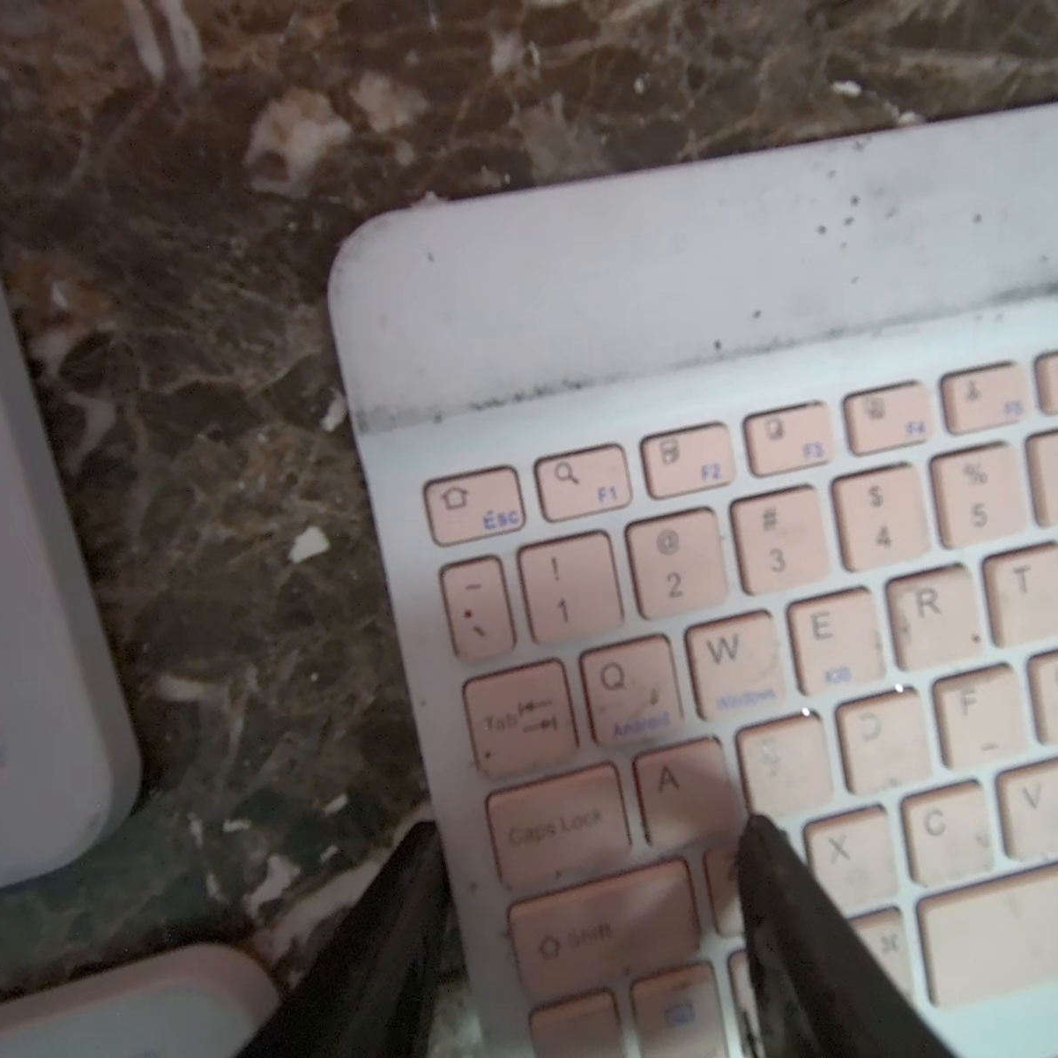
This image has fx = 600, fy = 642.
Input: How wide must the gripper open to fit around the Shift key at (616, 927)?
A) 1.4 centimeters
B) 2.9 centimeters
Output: A)
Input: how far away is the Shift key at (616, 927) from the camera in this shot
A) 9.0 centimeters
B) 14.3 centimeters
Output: A)
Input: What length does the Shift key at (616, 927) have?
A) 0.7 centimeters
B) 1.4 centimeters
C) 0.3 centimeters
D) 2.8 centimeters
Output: D)
